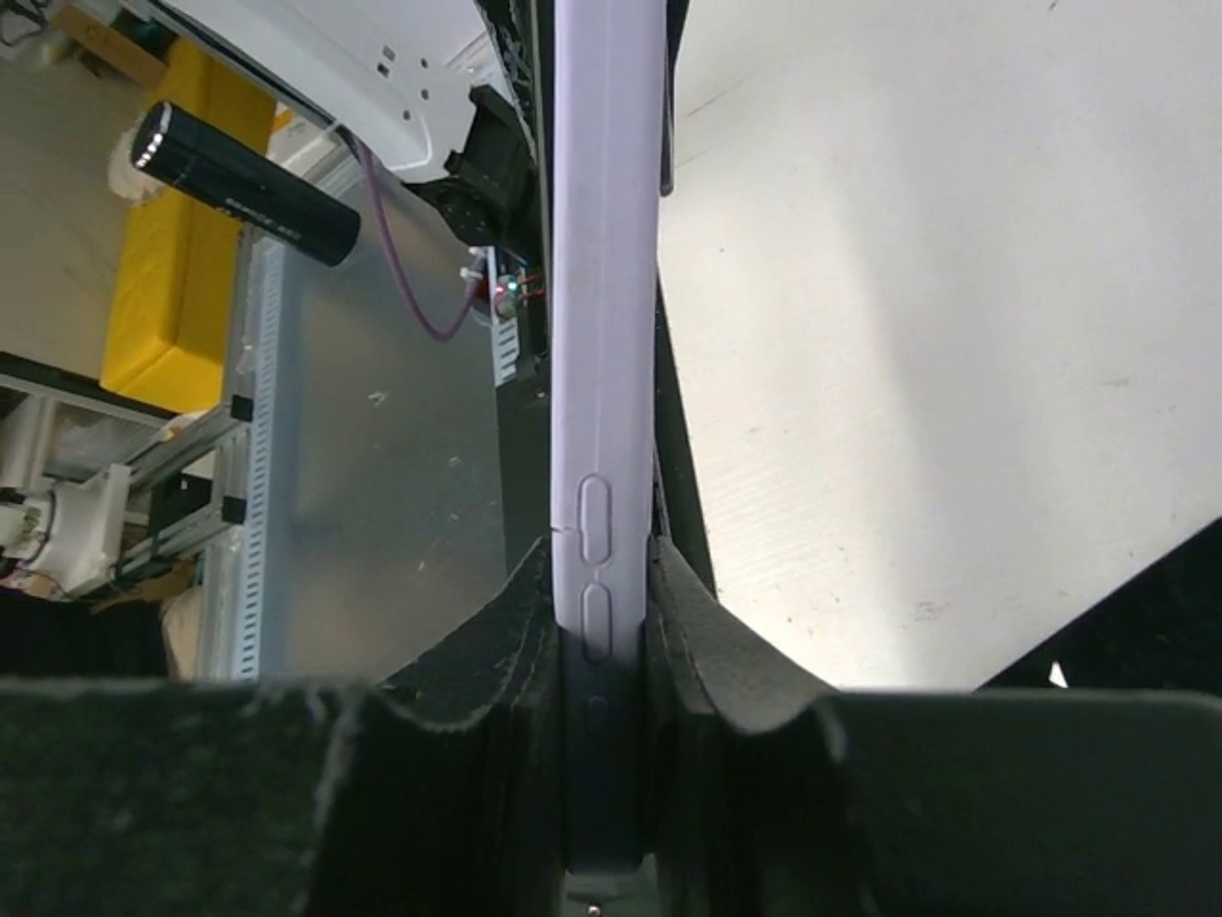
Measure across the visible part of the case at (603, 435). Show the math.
Physical size: about 1.4 cm
Edge pixels: (550, 435), (653, 436)
Size in pixels = sqrt((653 - 550)^2 + (436 - 435)^2) = 103 px
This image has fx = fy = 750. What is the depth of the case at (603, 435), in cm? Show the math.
Depth = focal length * physical size / size in pixels = 750 * 1.4 / 103 = 10.2 cm
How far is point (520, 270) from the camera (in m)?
0.609
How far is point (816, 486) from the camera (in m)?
0.419
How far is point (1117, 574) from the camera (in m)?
0.325
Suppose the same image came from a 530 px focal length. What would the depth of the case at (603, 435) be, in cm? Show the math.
Depth = focal length * physical size / size in pixels = 530 * 1.4 / 103 = 7.2 cm
